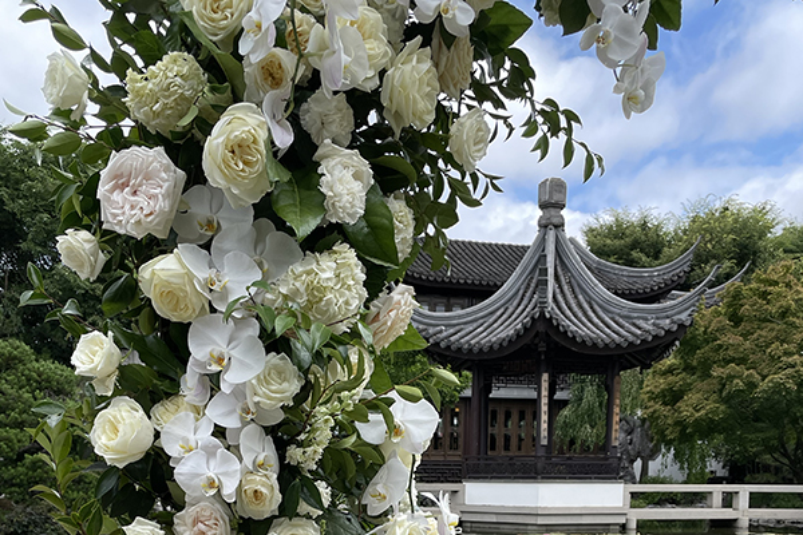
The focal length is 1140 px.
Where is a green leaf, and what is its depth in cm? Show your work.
Position in the image: (375, 230)
Opposite edges: (371, 186), (379, 264)
Span in pixels = √((379 - 371)² + (264 - 186)²) = 78 px
Actual span ≈ 8.3 cm
Depth = focal length · actual span / span in pixels = 1140 · 8.3 / 78 = 121.3 cm
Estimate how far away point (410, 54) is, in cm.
124.2
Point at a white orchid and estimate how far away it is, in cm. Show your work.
Position in the image: (260, 246)
Opposite edges: (217, 237), (303, 257)
Span in pixels = √((303 - 217)² + (257 - 237)²) = 88 px
Actual span ≈ 9.0 cm
Depth = focal length · actual span / span in pixels = 1140 · 9.0 / 88 = 116.6 cm
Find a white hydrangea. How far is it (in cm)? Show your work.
Position in the image: (323, 288)
Opposite edges: (265, 296), (364, 280)
Span in pixels = √((364 - 265)² + (296 - 280)²) = 100 px
Actual span ≈ 10.1 cm
Depth = focal length · actual span / span in pixels = 1140 · 10.1 / 100 = 115.1 cm
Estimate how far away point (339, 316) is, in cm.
116.0
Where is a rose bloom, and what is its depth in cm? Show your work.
Position in the image: (238, 155)
Opposite edges: (238, 103), (238, 206)
Span in pixels = 206 - 103 = 103 px
Actual span ≈ 10.1 cm
Depth = focal length · actual span / span in pixels = 1140 · 10.1 / 103 = 111.8 cm
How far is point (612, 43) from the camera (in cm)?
126.3
